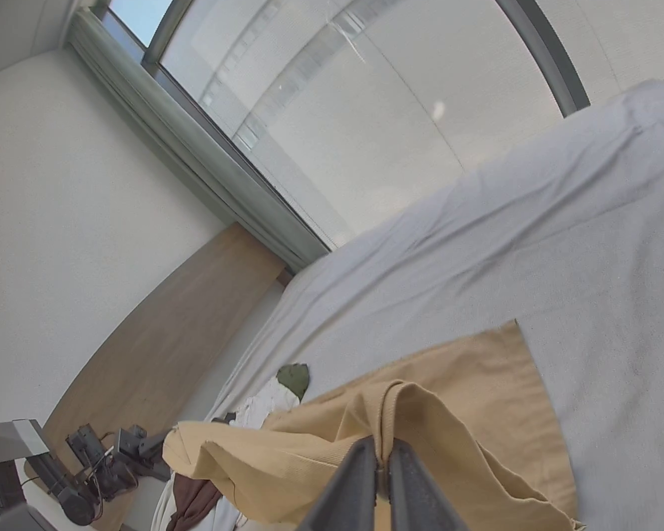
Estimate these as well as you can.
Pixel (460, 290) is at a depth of 16 in.
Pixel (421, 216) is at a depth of 33 in.
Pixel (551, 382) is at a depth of 7 in.
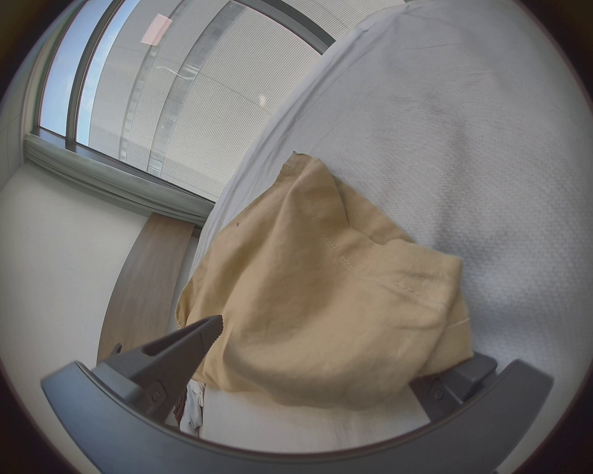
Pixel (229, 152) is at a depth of 40 in.
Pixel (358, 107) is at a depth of 6 in.
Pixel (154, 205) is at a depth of 39 in.
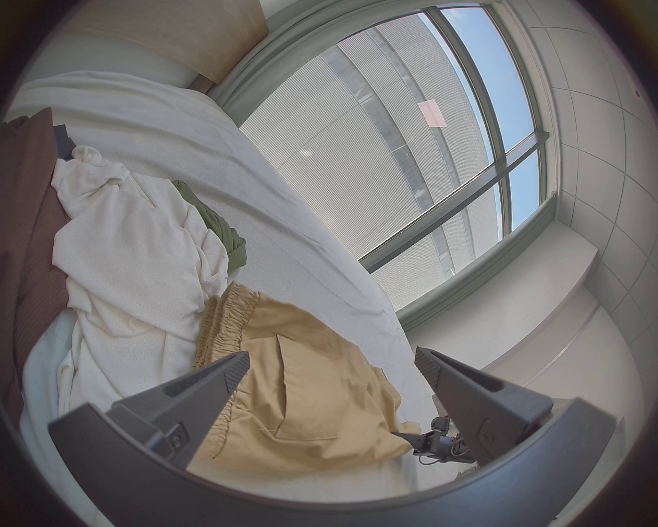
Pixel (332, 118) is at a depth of 35 in.
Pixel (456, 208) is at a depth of 47 in.
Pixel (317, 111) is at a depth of 34 in.
